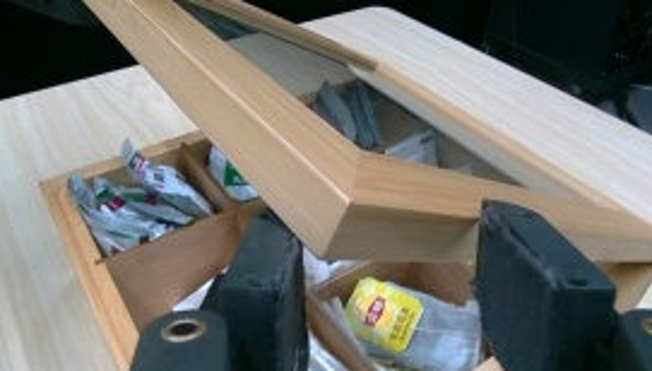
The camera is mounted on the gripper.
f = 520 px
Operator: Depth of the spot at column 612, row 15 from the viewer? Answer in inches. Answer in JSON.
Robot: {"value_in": 60.7}
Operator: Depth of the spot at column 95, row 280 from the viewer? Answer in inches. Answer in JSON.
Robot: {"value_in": 9.2}
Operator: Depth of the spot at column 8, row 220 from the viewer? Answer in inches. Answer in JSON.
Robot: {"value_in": 14.8}
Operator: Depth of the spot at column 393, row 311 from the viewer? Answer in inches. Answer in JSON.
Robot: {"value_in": 9.2}
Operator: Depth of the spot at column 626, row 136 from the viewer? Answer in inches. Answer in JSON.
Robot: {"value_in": 18.3}
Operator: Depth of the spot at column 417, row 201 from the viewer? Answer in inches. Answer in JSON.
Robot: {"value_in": 3.6}
